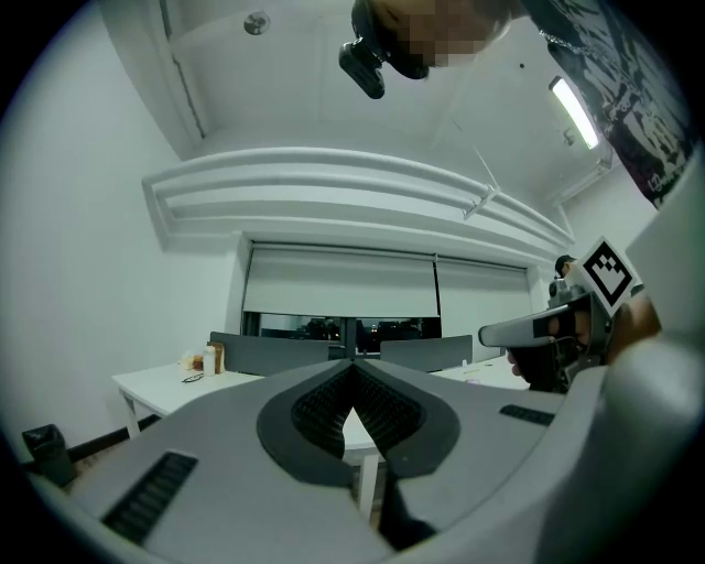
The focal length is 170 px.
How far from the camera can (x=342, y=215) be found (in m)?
1.308

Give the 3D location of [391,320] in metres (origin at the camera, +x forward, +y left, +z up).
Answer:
(1.425, -0.358, -0.347)

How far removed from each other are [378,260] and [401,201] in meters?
0.553

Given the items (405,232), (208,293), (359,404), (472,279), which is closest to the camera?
(359,404)

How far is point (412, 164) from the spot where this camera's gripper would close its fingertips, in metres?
1.122

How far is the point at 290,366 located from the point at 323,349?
233mm

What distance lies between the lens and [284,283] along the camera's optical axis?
52.51 inches

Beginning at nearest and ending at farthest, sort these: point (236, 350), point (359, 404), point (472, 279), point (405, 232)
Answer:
point (359, 404), point (236, 350), point (405, 232), point (472, 279)

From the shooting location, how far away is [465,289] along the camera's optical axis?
1543 millimetres

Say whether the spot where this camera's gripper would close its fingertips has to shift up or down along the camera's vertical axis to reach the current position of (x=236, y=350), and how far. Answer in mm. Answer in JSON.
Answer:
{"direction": "down", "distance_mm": 397}

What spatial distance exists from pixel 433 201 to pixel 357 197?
1.925ft

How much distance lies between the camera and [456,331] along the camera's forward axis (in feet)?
4.680

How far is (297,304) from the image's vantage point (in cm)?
131.0

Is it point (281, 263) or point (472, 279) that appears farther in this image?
point (472, 279)

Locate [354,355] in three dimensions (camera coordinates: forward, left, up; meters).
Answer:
(1.287, -0.025, -0.608)

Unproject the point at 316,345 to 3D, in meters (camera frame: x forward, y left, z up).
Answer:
(0.979, 0.213, -0.400)

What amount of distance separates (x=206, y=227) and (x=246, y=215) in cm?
38.6

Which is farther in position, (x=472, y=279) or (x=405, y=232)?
(x=472, y=279)

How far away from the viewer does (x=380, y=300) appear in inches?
55.38

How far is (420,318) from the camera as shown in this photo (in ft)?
4.759

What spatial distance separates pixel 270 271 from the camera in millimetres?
1341

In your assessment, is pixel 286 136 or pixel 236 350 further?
pixel 286 136

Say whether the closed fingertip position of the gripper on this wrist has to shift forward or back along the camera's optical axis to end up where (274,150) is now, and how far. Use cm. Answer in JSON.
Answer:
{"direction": "forward", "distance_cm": 65.1}

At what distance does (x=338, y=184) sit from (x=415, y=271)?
102.2 centimetres

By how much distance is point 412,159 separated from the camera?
1645mm

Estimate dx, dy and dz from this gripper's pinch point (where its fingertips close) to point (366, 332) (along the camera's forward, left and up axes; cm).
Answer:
(126.9, -12.1, -38.5)

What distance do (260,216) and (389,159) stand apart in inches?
42.70
